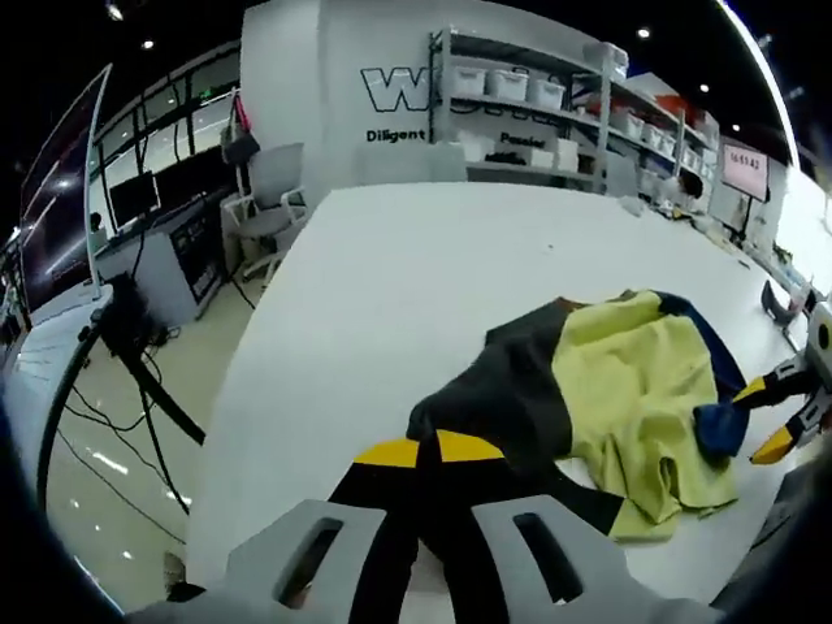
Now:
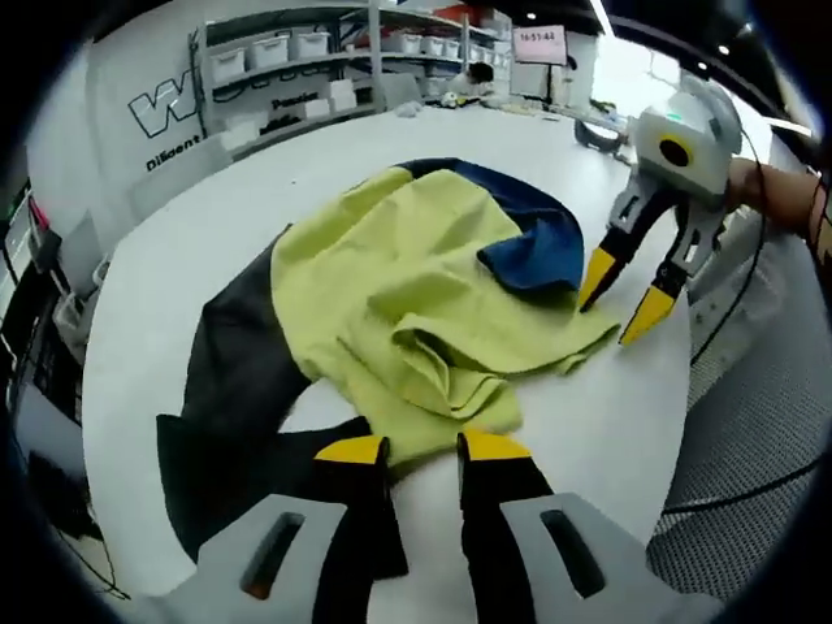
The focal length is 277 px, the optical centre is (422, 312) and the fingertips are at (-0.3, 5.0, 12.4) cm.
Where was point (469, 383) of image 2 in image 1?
[668, 503]
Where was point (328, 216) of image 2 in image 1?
[608, 318]
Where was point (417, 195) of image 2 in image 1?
[669, 334]
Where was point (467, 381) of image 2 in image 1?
[668, 501]
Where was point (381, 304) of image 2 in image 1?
[648, 428]
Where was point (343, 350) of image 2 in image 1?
[612, 446]
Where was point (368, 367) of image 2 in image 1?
[623, 468]
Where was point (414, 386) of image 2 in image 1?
[645, 493]
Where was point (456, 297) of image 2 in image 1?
[681, 439]
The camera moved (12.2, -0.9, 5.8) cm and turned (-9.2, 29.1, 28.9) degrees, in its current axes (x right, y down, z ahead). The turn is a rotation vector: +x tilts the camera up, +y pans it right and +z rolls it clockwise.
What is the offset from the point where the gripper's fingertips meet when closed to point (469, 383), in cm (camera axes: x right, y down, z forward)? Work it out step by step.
Match in image 1: (668, 503)
Lens distortion: too large to triangulate
Estimated depth ~ 14.8 cm
Right of the camera = (x - centre x) * depth / focal length = (469 - 422) * 14.8 / 277 = 2.5 cm
Down from the camera = (y - centre y) * depth / focal length = (383 - 312) * 14.8 / 277 = 3.8 cm
From the fingertips = (right, down, depth) - fingertips = (2.5, 3.8, 14.8) - (-0.3, 5.0, 12.4) = (2.8, -1.2, 2.4) cm
Would closing now pinch that exact spot? no
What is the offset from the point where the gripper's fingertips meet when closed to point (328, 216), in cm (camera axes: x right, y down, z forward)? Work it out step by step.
Match in image 1: (608, 318)
Lens distortion: too large to triangulate
Estimated depth ~ 24.9 cm
Right of the camera ~ -9.2 cm
Down from the camera ~ -9.4 cm
From the fingertips = (right, down, depth) - fingertips = (-9.2, -9.4, 24.9) - (-0.3, 5.0, 12.4) = (-8.9, -14.4, 12.5) cm
Would closing now pinch that exact spot? no
